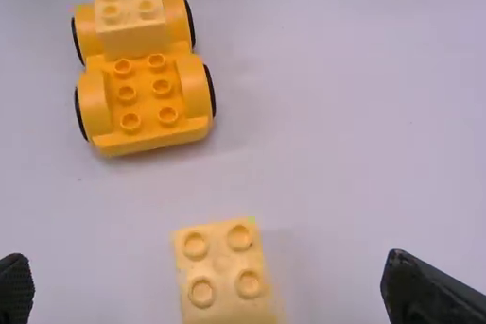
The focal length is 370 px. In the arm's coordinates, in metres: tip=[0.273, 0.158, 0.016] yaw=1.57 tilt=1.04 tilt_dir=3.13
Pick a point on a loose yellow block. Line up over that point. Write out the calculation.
Loose yellow block: pixel (231, 322)
Going straight down, the gripper lands at: (205, 293)
Gap right in the picture ≈ 0.008 m
Gap up in the picture ≈ -0.008 m
Picture right, in the arm's axes = (cos(yaw), sin(yaw)) = (cos(1.57), sin(1.57)) = (0.001, 1.000)
Picture up, in the arm's axes = (-sin(yaw), cos(yaw)) = (-1.000, 0.001)
Move = gap right × picture right + gap up × picture up = 0.008 × (0.001, 1.000) + (-0.008) × (-1.000, 0.001) = (0.008, 0.008) m
New position = tip + move = (0.273, 0.158) + (0.008, 0.008) = (0.281, 0.166) m
Length of the move = √(0.008² + 0.008²) = 0.011 m
Already lined up (within 0.02 m)? 0.011 < 0.02, so yes
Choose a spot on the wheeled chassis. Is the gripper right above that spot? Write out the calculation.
Wheeled chassis: pixel (147, 109)
Going straight down, the gripper lands at: (205, 293)
Gap right in the picture ≈ -0.025 m
Gap up in the picture ≈ 0.078 m
Picture right, in the arm's axes = (cos(yaw), sin(yaw)) = (cos(1.57), sin(1.57)) = (0.001, 1.000)
Picture up, in the arm's axes = (-sin(yaw), cos(yaw)) = (-1.000, 0.001)
Move = gap right × picture right + gap up × picture up = -0.025 × (0.001, 1.000) + 0.078 × (-1.000, 0.001) = (-0.078, -0.025) m
New position = tip + move = (0.273, 0.158) + (-0.078, -0.025) = (0.195, 0.133) m
Length of the move = √((-0.078)² + (-0.025)²) = 0.082 m
Lined up (within 0.02 m)? 0.082 ≥ 0.02, so no
